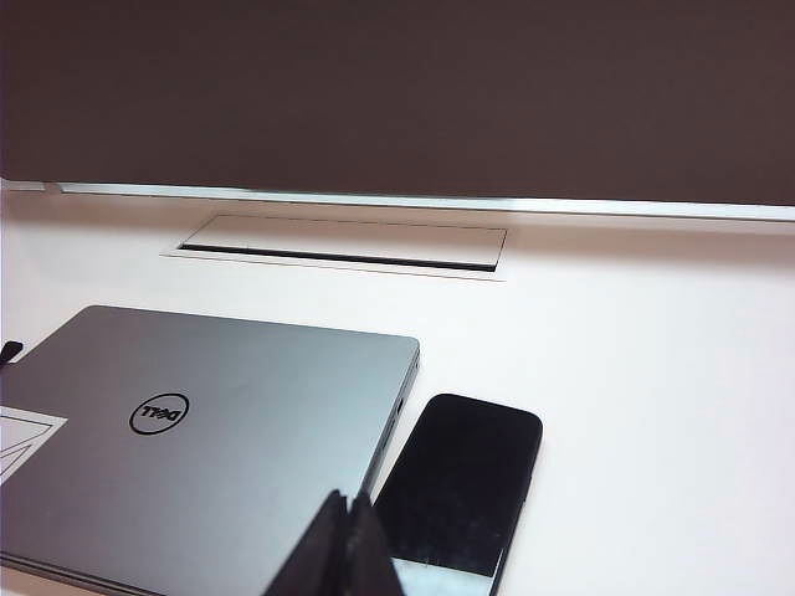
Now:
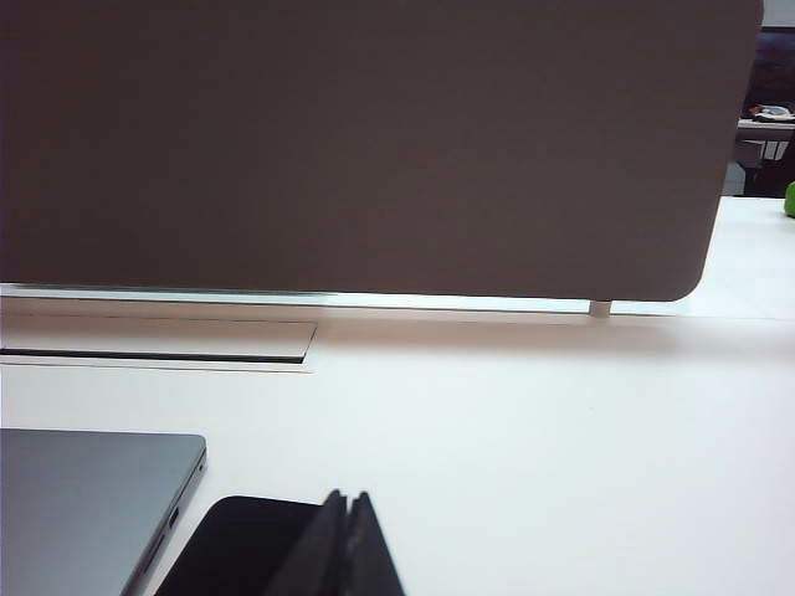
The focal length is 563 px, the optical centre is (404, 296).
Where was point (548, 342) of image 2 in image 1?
[759, 255]
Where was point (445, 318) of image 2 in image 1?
[639, 225]
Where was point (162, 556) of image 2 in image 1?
[393, 437]
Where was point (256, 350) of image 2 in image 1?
[450, 256]
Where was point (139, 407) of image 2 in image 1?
[357, 307]
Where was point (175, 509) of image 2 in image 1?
[400, 400]
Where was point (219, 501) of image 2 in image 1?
[434, 396]
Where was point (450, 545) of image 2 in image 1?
[645, 458]
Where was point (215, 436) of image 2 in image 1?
[423, 337]
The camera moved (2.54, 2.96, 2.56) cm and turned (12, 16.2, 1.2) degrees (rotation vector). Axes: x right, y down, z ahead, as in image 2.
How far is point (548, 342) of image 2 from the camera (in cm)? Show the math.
Match in image 1: (759, 255)
Lens distortion: small
Without the rotation = (759, 255) rotated by (-12, -16.2, -1.2) degrees = (567, 367)
Disparity in y = 367 − 342 = 25 px
Pixels from centre = 367 − 296 = 71 px
Depth = (focal length × move down − pixels from centre × move ahead) / disparity = (563 × 2.96 − 71 × 2.56) / 25 = (1666.48 − 181.76) / 25 = 1484.72 / 25 = 59.4 cm
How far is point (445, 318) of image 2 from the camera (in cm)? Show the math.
Match in image 1: (639, 225)
Lens distortion: small
Without the rotation = (639, 225) rotated by (-12, -16.2, -1.2) degrees = (466, 342)
Disparity in y = 342 − 318 = 24 px
Pixels from centre = 342 − 296 = 46 px
Depth = (focal length × move down − pixels from centre × move ahead) / disparity = (563 × 2.96 − 46 × 2.56) / 24 = (1666.48 − 117.76) / 24 = 1548.72 / 24 = 64.5 cm
